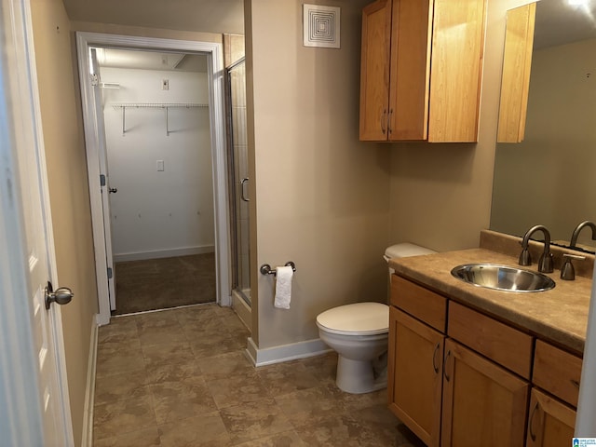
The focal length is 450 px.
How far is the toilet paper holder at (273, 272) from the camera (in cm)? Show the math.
Edges: (259, 271), (295, 267)
True span ≈ 22.1 cm
Apparent span = √((295 − 259)² + (271 − 267)²) = 36 px
Depth = focal length × true span / apparent span = 450 × 22.1 / 36 = 276.2 cm
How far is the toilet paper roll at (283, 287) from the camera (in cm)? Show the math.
Edges: (284, 266), (282, 309)
True span ≈ 26.3 cm
Apparent span = √((284 − 282)² + (309 − 266)²) = 43 px
Depth = focal length × true span / apparent span = 450 × 26.3 / 43 = 275.2 cm
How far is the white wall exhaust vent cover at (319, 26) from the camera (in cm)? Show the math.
Edges: (321, 5), (321, 48)
True span ≈ 25.2 cm
Apparent span = 48 − 5 = 43 px
Depth = focal length × true span / apparent span = 450 × 25.2 / 43 = 263.7 cm
